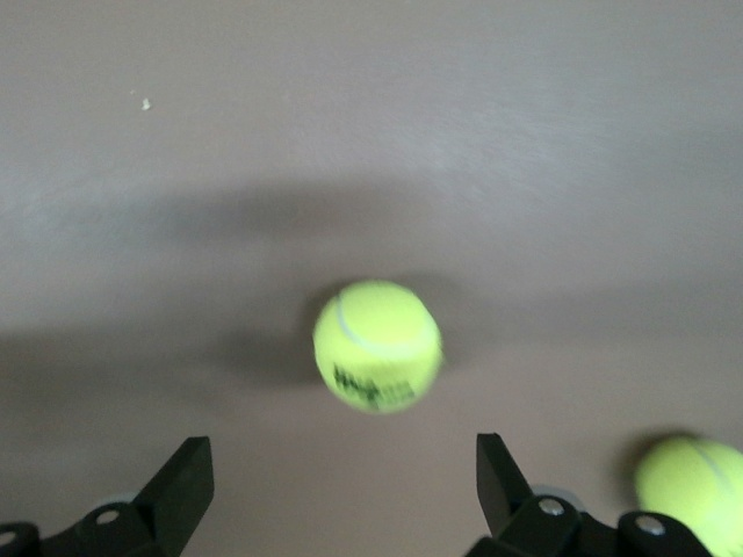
I need the offset from my fingertips to the tennis ball at (377, 337) along my own left/right, up/down and forward/back axes.
A) right 1.3 cm; down 2.4 cm; forward 6.6 cm B) right 1.3 cm; up 2.4 cm; forward 6.6 cm
Answer: B)
